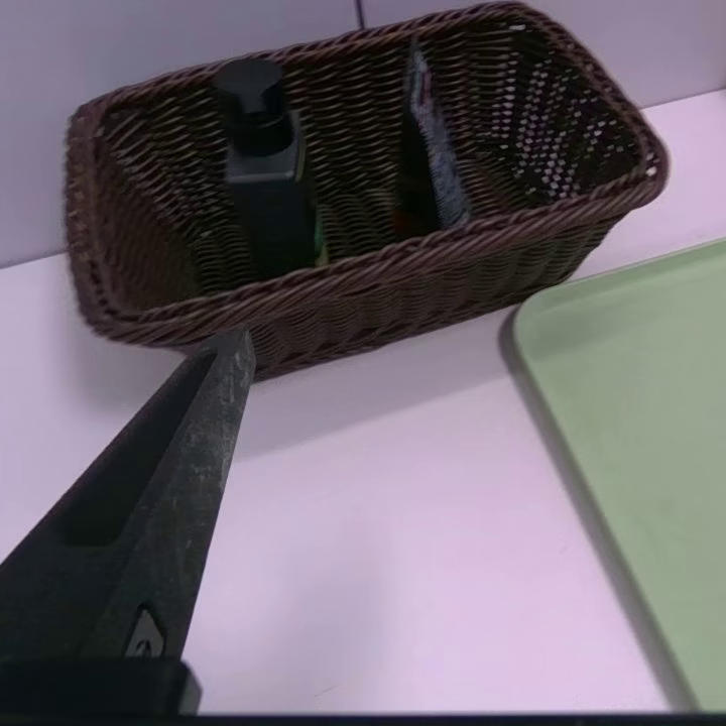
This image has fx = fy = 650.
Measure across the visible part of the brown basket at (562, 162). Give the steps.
Physical span ≈ 29.5 cm
Opposite edges: (69, 259), (647, 126)
Span in pixels = sqrt((647 - 69)^2 + (259 - 126)^2) = 593 px
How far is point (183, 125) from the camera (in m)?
0.398
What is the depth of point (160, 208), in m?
0.413
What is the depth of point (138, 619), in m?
0.074
